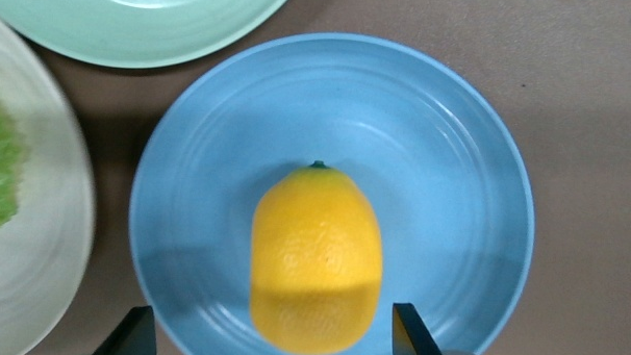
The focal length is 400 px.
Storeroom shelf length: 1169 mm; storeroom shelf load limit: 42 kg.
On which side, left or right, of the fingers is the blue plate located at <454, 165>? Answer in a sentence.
For alignment with the blue plate located at <454, 165>, the direction of travel is right.

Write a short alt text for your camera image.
A yellow lemon sits on a blue plate between the dark tips of a gripper.

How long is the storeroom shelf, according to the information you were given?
The storeroom shelf is 1169 mm long.

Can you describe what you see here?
I see a yellow lemon on a round blue plate, with parts of a mint-green dish and a whitish dish holding something leafy green nearby on a brownish surface, and my two dark gripper tips at the bottom edge.

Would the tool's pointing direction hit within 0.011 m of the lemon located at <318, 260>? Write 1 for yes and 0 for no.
0

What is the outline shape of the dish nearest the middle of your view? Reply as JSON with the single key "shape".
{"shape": "round"}

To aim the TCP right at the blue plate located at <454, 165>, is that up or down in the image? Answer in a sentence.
Judging by the wrist camera, the tool tip reaches alignment with the blue plate located at <454, 165> by moving up.

